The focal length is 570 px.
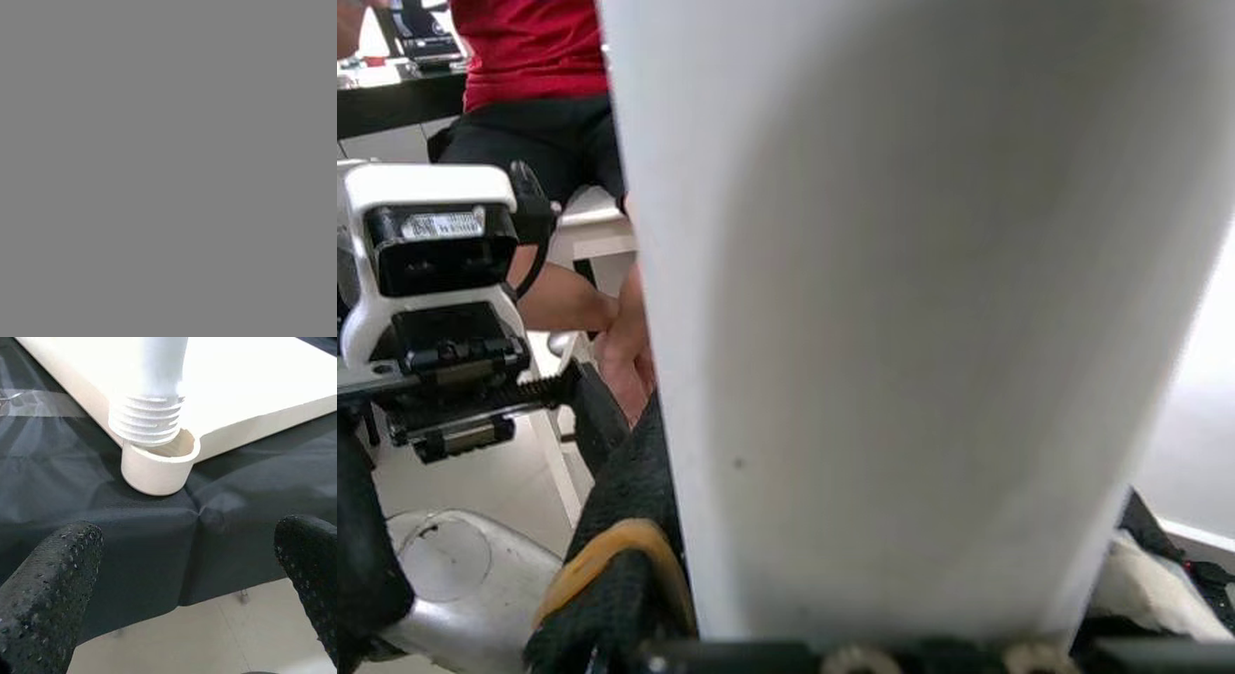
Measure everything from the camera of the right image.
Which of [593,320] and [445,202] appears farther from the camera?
[593,320]

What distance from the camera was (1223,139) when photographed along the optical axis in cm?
4.4

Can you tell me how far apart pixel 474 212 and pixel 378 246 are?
0.03 metres

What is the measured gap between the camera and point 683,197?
5.0 cm

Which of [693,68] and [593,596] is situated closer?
[693,68]

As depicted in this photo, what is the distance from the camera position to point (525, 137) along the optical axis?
2.992ft

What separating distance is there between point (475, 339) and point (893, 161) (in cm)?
19.2

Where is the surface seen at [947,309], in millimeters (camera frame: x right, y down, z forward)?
(13, -2, 46)

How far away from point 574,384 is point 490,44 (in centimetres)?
92.0

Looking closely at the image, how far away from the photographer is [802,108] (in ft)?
0.14

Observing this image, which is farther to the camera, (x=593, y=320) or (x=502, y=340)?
(x=593, y=320)

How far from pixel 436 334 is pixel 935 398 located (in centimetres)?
19.2

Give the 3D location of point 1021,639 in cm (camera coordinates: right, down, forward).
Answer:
(2.7, 3.5, 6.3)

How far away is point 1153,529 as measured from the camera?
0.07 metres

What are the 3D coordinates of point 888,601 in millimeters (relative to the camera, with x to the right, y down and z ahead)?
(11, 30, 61)

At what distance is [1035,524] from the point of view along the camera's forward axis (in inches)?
2.24

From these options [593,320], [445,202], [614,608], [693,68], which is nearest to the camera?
[693,68]

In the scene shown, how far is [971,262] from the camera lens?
0.04m

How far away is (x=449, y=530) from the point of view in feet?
1.06

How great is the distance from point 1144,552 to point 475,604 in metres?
0.34

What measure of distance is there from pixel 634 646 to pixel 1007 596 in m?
0.04

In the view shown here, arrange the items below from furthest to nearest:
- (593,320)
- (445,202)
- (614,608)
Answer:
(593,320), (445,202), (614,608)

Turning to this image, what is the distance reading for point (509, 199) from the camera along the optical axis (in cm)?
19.6
